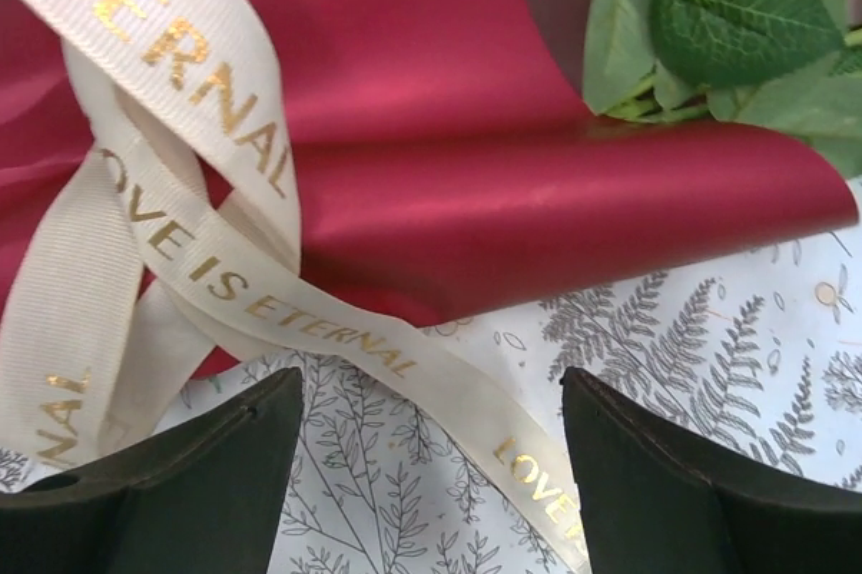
Prompt: How deep is the cream ribbon relative to the fingertips, in the gripper's pointing direction (centimetres)? Use a full sentence.
Response: The gripper's remaining advance to be level with the cream ribbon is 0.8 cm.

Prompt: Side of the cream ribbon with respect to the end effector: left or right? Use a full sentence.
Response: To bring the tool in line with the cream ribbon, nudge it left.

